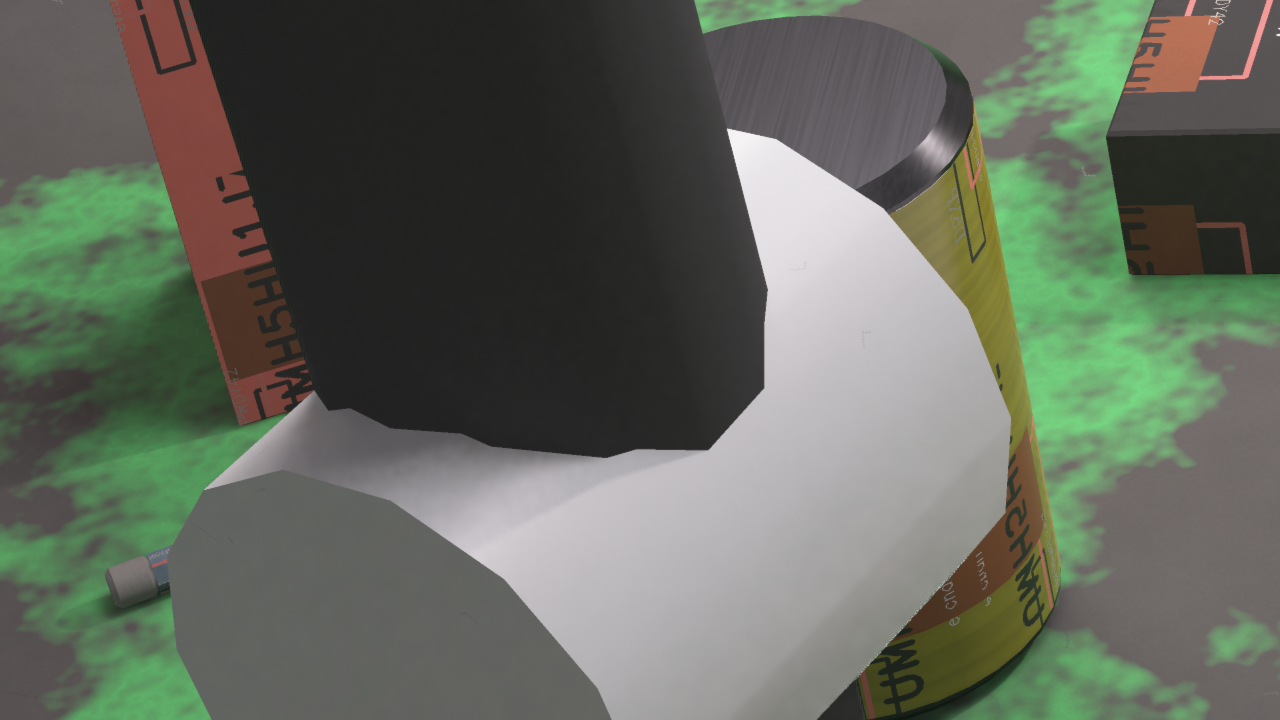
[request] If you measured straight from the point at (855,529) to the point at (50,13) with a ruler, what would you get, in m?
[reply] About 0.528m.
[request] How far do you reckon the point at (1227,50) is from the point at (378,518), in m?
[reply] About 0.371m.
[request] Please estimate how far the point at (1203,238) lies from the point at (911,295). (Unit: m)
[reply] About 0.288m.
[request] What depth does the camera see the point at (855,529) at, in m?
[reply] About 0.630m.
